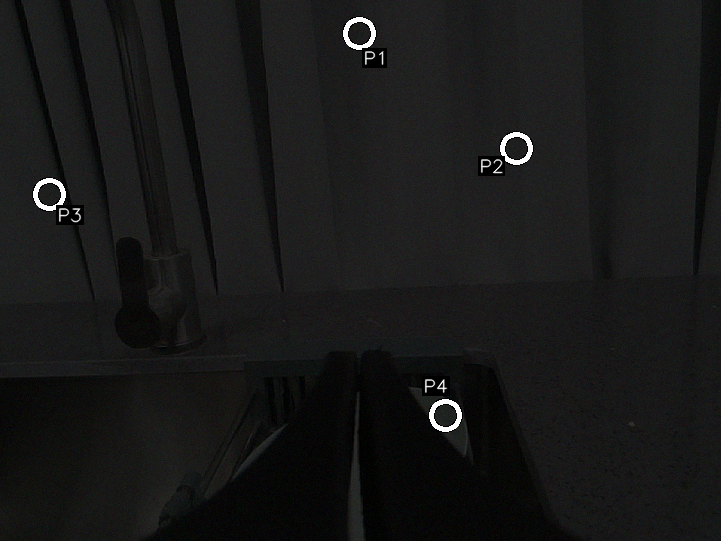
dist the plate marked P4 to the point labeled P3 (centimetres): 57.0
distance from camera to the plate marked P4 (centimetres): 38.8
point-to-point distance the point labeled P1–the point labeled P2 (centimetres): 22.4
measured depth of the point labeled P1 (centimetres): 62.2
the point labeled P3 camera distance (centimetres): 69.3
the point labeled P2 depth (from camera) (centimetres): 65.6
